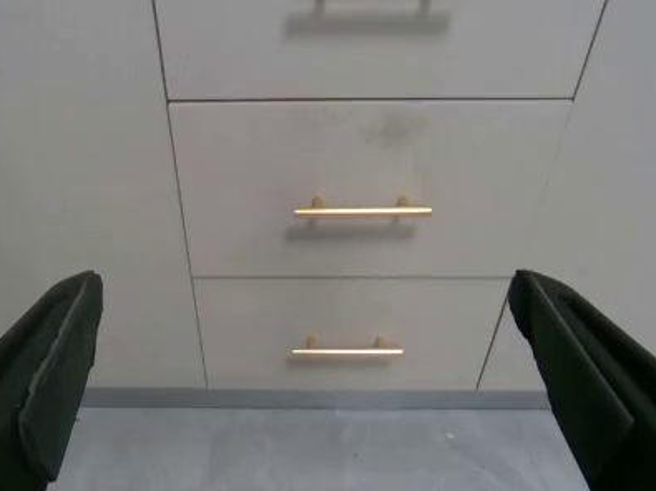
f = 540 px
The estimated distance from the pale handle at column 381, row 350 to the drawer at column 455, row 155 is 12.3 in.
